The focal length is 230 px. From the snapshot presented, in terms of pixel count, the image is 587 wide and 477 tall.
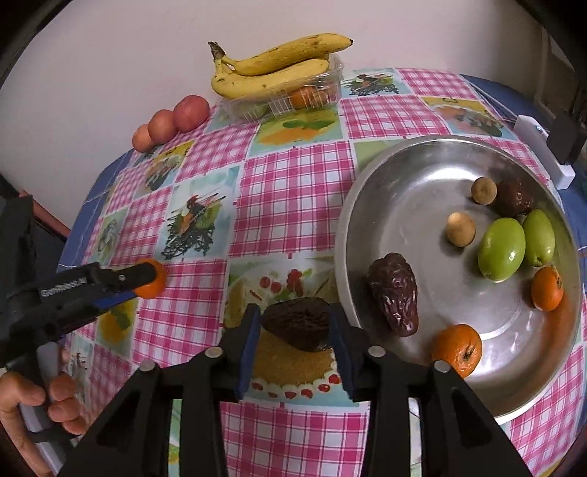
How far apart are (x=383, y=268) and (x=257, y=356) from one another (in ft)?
0.370

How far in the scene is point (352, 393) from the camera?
0.066m

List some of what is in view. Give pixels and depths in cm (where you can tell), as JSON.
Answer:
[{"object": "clear plastic box", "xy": [294, 99]}, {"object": "dark brown wrinkled fruit", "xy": [297, 323]}, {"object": "steel bowl", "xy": [404, 165], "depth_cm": 16.7}]

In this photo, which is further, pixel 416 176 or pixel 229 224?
pixel 229 224

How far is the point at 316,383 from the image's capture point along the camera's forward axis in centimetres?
13.9

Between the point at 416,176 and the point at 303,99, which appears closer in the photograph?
the point at 416,176

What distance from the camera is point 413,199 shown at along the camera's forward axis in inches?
6.75

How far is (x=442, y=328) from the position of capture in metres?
0.128

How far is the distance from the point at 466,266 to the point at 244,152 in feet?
0.893

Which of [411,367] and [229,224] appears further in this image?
[229,224]

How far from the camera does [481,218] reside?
146mm

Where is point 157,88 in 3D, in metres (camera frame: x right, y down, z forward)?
(-0.315, -0.382, 0.351)

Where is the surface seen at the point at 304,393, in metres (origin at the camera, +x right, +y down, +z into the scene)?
(0.009, 0.101, 0.138)

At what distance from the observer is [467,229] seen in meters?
0.129

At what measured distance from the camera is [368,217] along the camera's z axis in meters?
0.161

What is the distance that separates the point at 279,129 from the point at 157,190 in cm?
21.3

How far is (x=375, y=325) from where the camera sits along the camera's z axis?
13.3 cm

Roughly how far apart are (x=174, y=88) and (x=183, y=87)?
1.03 inches
